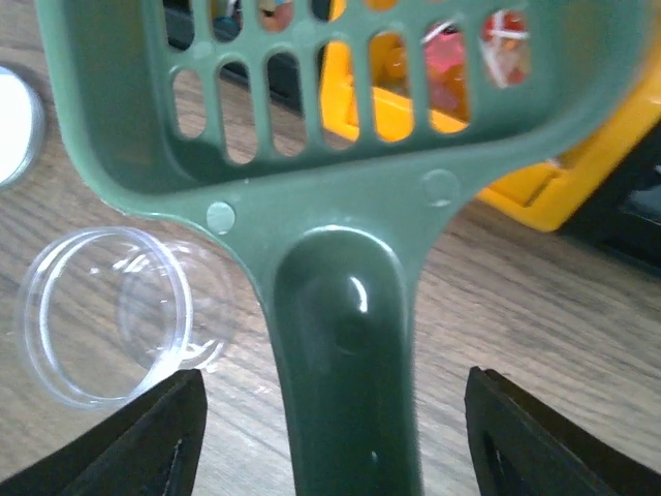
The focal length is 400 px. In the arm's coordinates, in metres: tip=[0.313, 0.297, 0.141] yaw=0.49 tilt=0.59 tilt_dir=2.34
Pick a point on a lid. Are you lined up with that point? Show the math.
Lid: pixel (22, 111)
Spot straight below the gripper: (377, 341)
Error right in the image ≈ -0.231 m
Error up in the image ≈ 0.146 m
Image right, in the arm's axes = (cos(yaw), sin(yaw)) = (cos(0.49), sin(0.49)) = (0.882, 0.471)
Image up, in the arm's axes = (-sin(yaw), cos(yaw)) = (-0.471, 0.882)
Move = error right · image right + error up · image up = -0.231 · (0.882, 0.471) + 0.146 · (-0.471, 0.882) = (-0.273, 0.020) m
Target = tip + move = (0.313, 0.297) + (-0.273, 0.020) = (0.040, 0.317) m
Distance to move = √((-0.273)² + 0.020²) = 0.274 m
Lined up (within 0.02 m)? 0.274 ≥ 0.02, so no
